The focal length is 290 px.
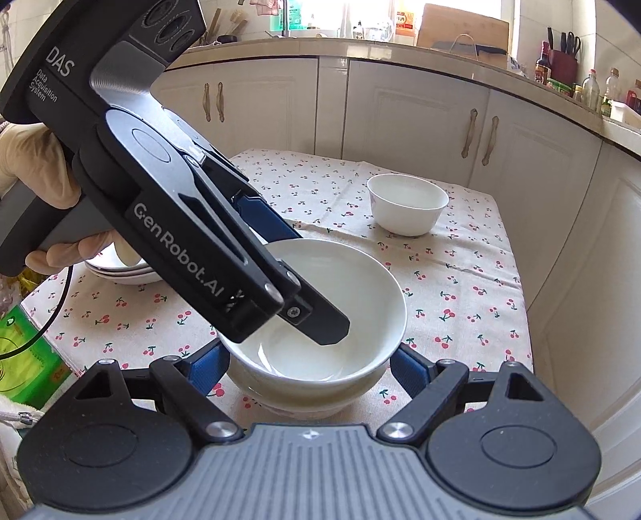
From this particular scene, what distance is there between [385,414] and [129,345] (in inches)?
8.71

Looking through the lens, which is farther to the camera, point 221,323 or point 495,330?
point 495,330

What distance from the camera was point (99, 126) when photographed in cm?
6.3

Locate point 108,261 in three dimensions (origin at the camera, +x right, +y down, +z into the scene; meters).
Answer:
(-0.245, -0.016, 0.304)

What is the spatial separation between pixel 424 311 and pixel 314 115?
2.382 feet

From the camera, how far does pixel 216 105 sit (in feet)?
2.849

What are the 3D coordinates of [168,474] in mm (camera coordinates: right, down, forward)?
(-25, 35, 39)

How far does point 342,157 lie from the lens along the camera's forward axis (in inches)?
32.93

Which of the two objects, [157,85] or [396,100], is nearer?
[396,100]

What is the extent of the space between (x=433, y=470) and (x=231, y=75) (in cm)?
104.0

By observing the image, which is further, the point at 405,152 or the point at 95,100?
the point at 405,152

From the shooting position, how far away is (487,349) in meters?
0.232

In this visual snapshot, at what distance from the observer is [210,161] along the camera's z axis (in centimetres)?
15.1

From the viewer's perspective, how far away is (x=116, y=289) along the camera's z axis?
0.284 metres

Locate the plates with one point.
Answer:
(120,272)

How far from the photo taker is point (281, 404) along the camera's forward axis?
124mm

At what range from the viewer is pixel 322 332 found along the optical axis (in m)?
0.126

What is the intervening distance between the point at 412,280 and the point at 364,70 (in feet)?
2.140
